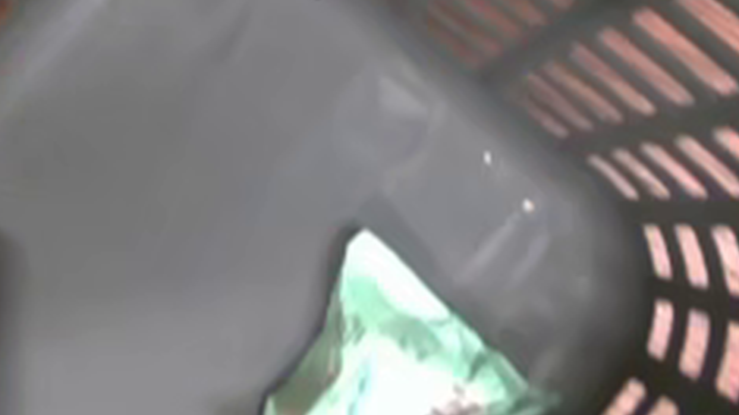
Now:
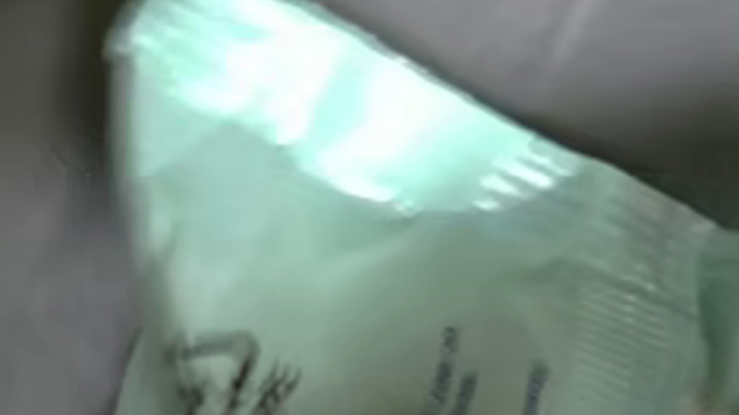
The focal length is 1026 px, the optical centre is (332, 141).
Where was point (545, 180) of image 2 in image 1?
[449, 318]
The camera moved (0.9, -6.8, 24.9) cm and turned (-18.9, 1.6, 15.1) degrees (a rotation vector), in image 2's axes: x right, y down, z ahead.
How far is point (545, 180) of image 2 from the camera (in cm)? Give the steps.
In image 1: (449, 318)
Lens distortion: small
Corrected for the turn = (449, 318) rotated by (18.9, -1.6, -15.1) degrees = (418, -53)
Shift in y = -53 - 180 = -233 px
Pixels from centre = -53 - 141 = -194 px
Depth = (focal length * move down - pixels from centre * move ahead) / shift = (1026 * (-6.8) - (-194) * 24.9) / (-233) = (-6976.8 - (-4830.6)) / (-233) = -2146.2 / (-233) = 9.2 cm
